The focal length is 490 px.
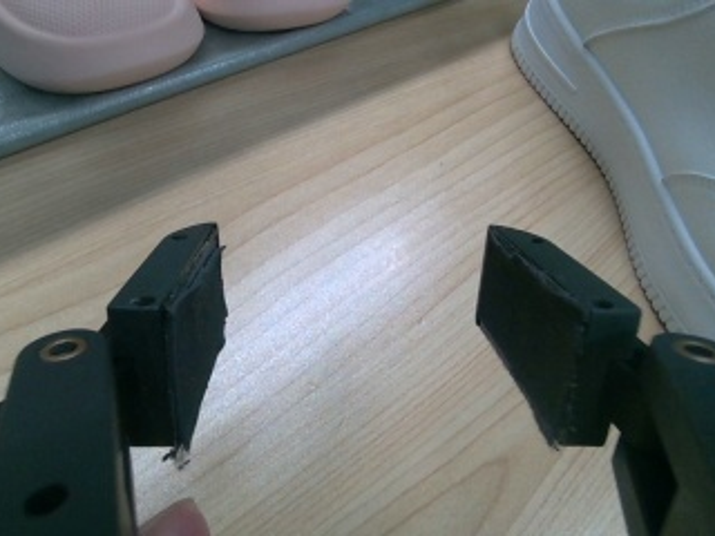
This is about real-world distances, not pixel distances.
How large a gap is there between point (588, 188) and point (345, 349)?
15.7cm

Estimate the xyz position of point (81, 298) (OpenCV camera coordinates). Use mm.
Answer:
(-93, 10, 157)

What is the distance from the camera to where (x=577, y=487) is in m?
0.17

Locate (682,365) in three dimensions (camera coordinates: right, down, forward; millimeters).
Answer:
(44, 13, 69)

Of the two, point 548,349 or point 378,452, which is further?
point 378,452

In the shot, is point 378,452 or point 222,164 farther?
point 222,164

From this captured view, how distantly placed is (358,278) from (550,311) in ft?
0.36

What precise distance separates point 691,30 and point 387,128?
124 millimetres

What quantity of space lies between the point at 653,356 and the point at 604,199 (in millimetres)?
199

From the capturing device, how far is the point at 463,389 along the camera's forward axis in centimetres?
17.6

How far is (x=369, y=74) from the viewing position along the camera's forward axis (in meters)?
0.25

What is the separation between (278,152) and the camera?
0.21m

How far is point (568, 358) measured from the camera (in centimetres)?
8.0

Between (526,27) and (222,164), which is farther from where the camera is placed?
(526,27)

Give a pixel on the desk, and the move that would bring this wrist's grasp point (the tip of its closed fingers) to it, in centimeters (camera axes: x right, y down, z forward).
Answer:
[374,336], offset (0.9, 2.9, 7.0)

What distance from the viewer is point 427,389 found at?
17.2cm

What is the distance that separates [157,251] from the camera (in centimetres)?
9.2

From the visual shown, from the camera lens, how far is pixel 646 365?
0.07 m
